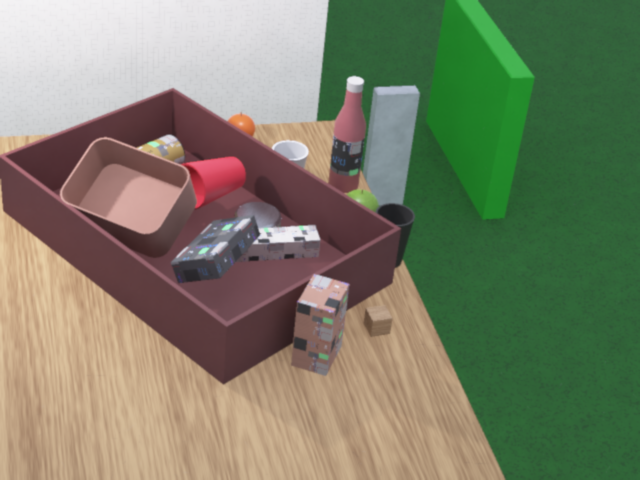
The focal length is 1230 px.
Input: Along the viewing direction, how far away is the cup at pixel (x=215, y=178)?
A. 0.43 meters
B. 0.74 meters
C. 2.18 meters
D. 1.27 meters
Output: C.
Input: Taking 1.3 meters as the threshold, is the bottle at pixel (x=348, y=140) beyond it from the camera?
A. No
B. Yes
Output: B.
Input: what is distance of the cube at pixel (x=377, y=320) to the camera
A. 2.02 meters
B. 1.22 meters
Output: A.
Input: What's the 3D distance the cup at pixel (x=215, y=178) to the cube at pixel (x=377, y=320)?
A. 0.23 meters
B. 0.13 meters
C. 0.40 meters
D. 0.71 meters
Output: C.
Input: farther from camera: the point at (x=175, y=158) or the point at (x=274, y=322)?
A. the point at (x=274, y=322)
B. the point at (x=175, y=158)
Output: B.
